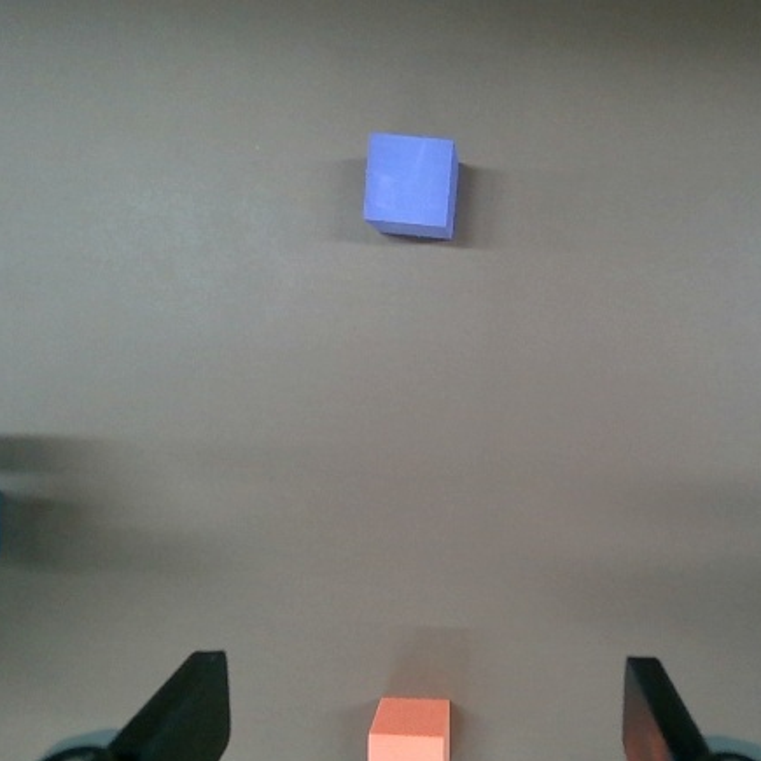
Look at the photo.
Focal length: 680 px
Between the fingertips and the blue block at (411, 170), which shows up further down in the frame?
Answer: The fingertips.
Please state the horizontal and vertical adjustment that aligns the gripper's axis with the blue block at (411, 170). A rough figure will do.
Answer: 31 millimetres to the left; 198 millimetres up.
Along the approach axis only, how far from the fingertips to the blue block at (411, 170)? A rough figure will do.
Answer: Roughly 332 millimetres.
